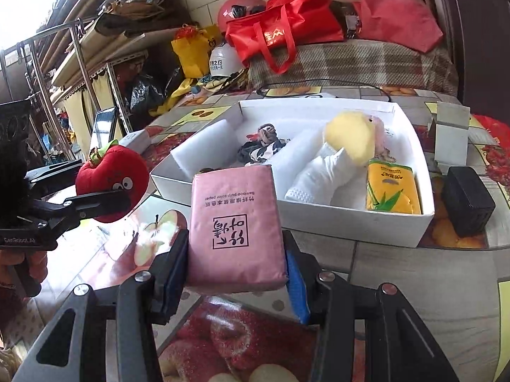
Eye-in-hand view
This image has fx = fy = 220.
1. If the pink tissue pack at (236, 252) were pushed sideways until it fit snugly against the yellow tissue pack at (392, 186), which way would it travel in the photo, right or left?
right
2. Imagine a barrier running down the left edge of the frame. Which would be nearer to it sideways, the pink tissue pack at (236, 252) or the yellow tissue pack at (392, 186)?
the pink tissue pack
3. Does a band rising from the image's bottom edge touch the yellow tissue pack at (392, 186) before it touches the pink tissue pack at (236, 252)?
no
